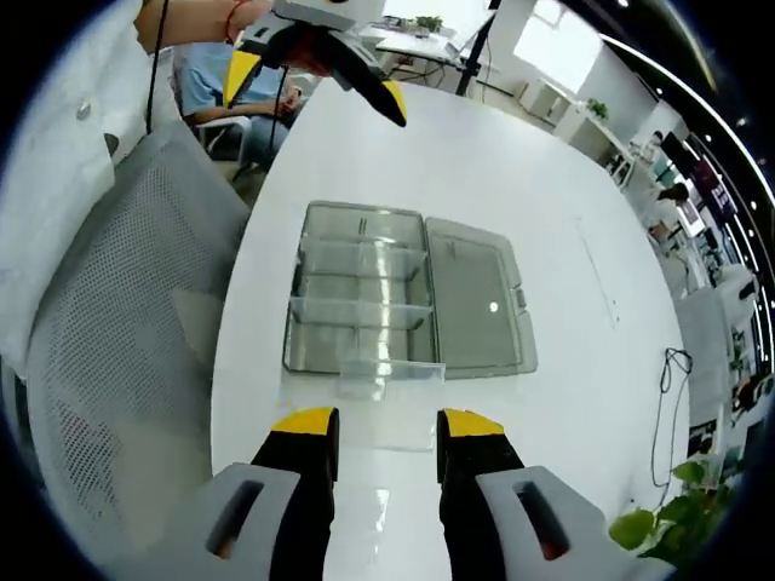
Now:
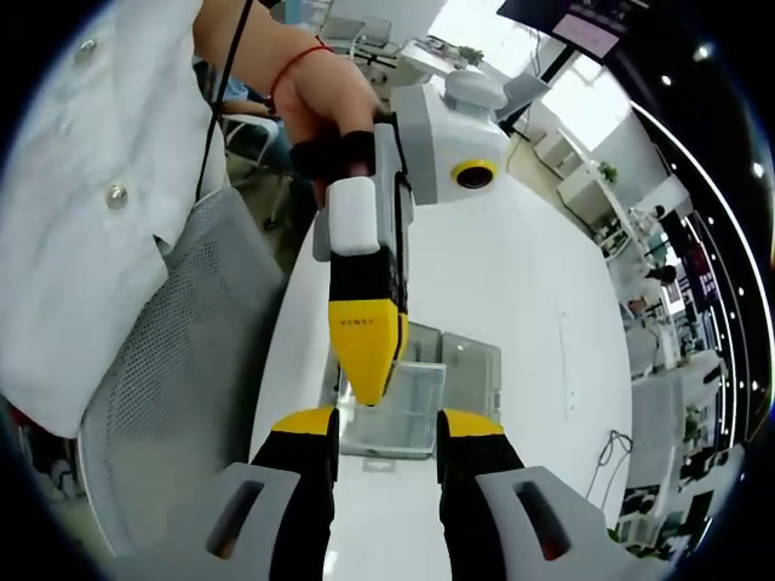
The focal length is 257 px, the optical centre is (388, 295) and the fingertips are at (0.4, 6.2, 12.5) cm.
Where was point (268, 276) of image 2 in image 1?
[233, 211]
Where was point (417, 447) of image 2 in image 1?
[418, 361]
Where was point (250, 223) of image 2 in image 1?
[203, 154]
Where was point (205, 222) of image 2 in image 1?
[157, 148]
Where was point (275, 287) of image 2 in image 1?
[241, 222]
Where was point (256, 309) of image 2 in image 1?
[221, 249]
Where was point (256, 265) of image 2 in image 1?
[217, 197]
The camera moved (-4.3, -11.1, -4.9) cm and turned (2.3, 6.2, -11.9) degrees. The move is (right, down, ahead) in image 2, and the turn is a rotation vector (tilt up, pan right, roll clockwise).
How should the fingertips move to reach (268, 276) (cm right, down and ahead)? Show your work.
In image 1: (233, 211)
Lens distortion: too large to triangulate
Depth by eye ≈ 28.0 cm
Right of the camera ≈ -14.3 cm
Down from the camera ≈ -2.3 cm
Offset = (right, down, depth) - fingertips = (-14.3, -2.3, 28.0) - (0.4, 6.2, 12.5) = (-14.7, -8.5, 15.5) cm
Between the fingers? no
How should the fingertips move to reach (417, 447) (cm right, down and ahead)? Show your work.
In image 1: (418, 361)
Lens distortion: too large to triangulate
Depth by eye ≈ 26.2 cm
Right of the camera ≈ 3.4 cm
Down from the camera ≈ 17.8 cm
Offset = (right, down, depth) - fingertips = (3.4, 17.8, 26.2) - (0.4, 6.2, 12.5) = (3.0, 11.6, 13.7) cm
Between the fingers? no
